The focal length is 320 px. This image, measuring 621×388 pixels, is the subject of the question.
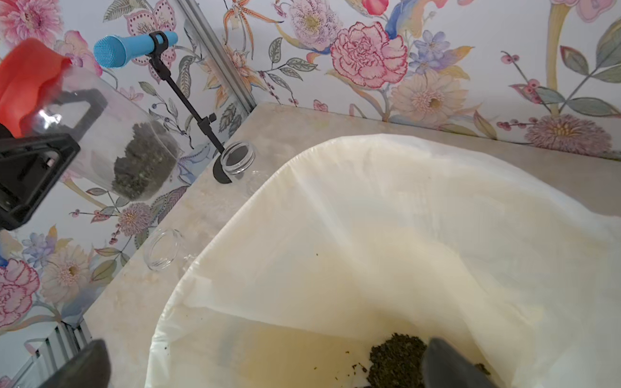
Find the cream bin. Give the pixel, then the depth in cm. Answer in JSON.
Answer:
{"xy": [363, 144], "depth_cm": 26.9}

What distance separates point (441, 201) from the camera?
0.261m

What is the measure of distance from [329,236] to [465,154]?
0.145 m

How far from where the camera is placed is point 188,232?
742 millimetres

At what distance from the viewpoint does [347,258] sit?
13.57 inches

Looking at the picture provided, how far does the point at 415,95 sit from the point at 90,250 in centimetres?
81.5

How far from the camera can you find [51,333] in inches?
28.43

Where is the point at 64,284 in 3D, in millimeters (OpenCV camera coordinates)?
(-611, 211, 719)

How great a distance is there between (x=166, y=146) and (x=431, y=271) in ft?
0.900

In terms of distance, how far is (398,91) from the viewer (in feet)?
2.013

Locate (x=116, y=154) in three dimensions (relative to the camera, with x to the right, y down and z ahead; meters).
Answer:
(-0.154, -0.029, 0.232)

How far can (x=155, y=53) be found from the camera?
23.14 inches

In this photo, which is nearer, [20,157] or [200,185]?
[20,157]

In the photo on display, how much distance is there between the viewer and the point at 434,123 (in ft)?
2.051

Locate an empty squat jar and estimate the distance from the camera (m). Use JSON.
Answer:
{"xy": [165, 248], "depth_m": 0.741}

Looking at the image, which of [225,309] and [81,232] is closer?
[225,309]

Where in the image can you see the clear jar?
[111, 130]

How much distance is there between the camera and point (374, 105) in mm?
678

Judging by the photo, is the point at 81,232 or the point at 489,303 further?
the point at 81,232

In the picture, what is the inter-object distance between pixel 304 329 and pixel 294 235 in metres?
0.106
